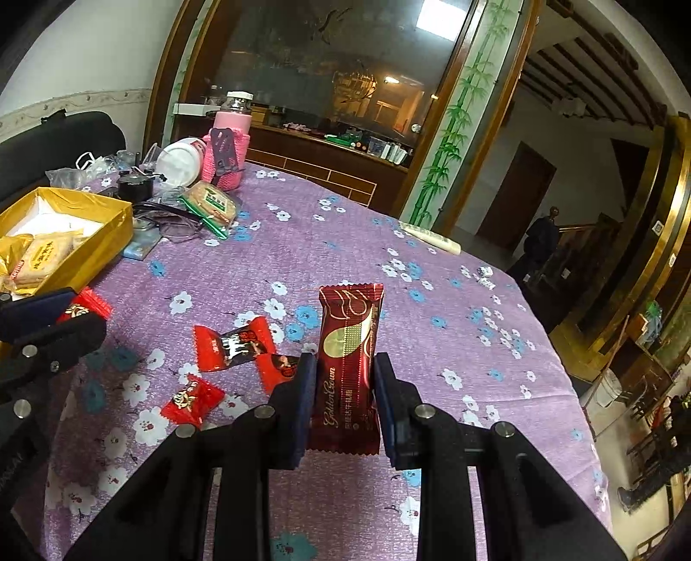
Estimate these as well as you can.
Tell me which of the point at (183, 348) and the point at (405, 497) sits nearer to the lens. -> The point at (405, 497)
Depth to the point at (246, 249), please. Round it. -> 0.30 m
what depth is the point at (262, 95) at
Round it. -> 1.05 m
